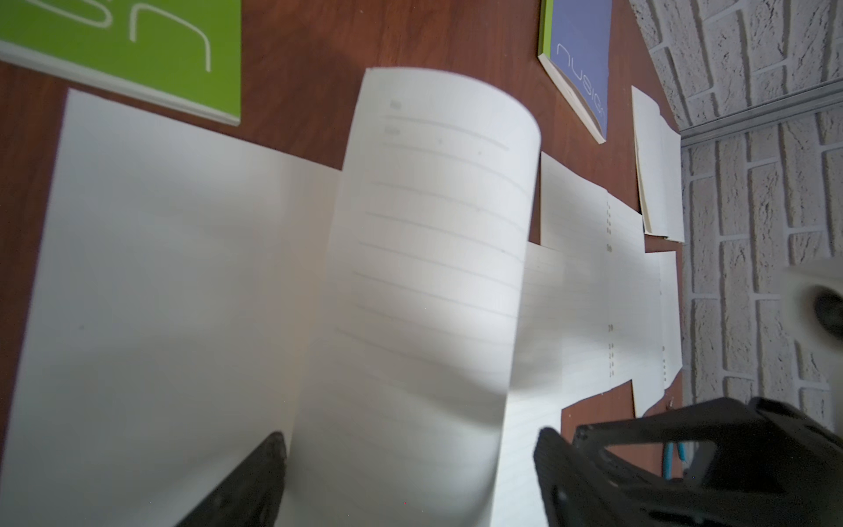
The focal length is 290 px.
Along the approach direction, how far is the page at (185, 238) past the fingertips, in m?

about 0.029 meters

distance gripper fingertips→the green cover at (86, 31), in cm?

about 14.6 centimeters

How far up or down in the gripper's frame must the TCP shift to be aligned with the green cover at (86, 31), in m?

up: 0.106 meters

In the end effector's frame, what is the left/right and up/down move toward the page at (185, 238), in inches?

left: 3.0 inches, up: 2.1 inches

